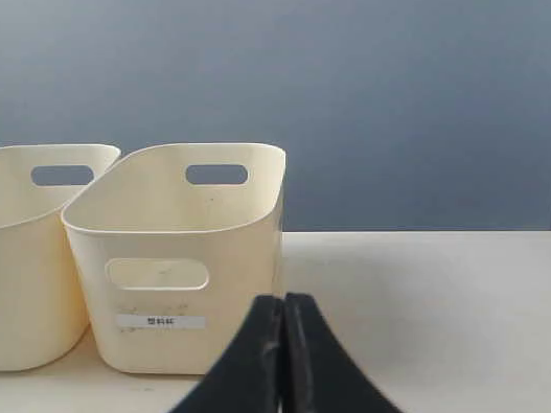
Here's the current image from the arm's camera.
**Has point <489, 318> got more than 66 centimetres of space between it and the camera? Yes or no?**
no

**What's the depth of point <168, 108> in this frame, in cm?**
Its depth is about 95.4 centimetres.

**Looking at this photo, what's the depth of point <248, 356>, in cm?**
Estimated at 8.8 centimetres.

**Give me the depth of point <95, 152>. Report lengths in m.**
I'd say 0.620 metres.

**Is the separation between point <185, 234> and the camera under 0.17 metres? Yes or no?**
no

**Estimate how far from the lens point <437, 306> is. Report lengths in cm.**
Looks like 52.6 centimetres.

